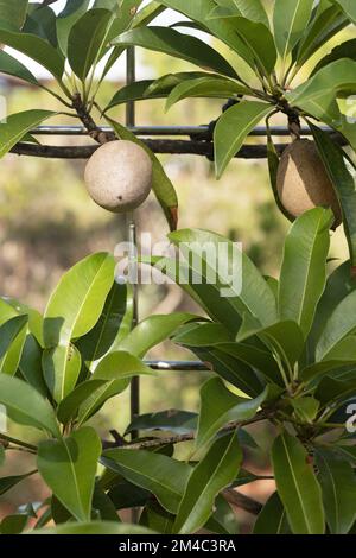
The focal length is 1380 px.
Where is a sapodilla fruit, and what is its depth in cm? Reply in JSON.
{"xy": [305, 181], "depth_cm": 118.4}
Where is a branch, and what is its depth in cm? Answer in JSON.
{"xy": [180, 437], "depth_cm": 114.5}
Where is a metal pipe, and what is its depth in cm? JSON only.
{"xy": [164, 130], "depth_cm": 129.3}
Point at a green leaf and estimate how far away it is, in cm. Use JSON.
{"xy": [304, 267], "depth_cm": 113.2}
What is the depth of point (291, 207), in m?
1.194
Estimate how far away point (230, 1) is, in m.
1.201
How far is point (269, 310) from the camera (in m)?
1.138
